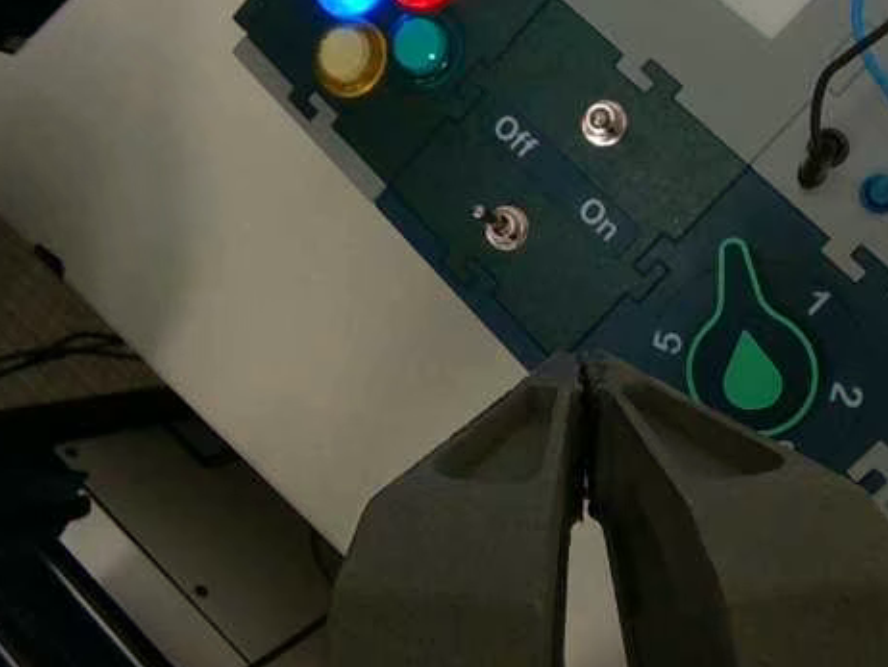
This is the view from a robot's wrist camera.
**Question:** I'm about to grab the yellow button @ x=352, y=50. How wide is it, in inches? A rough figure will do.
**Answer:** About 1 inch.

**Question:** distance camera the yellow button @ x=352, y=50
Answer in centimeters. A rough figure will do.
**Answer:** The depth is 33 centimeters.

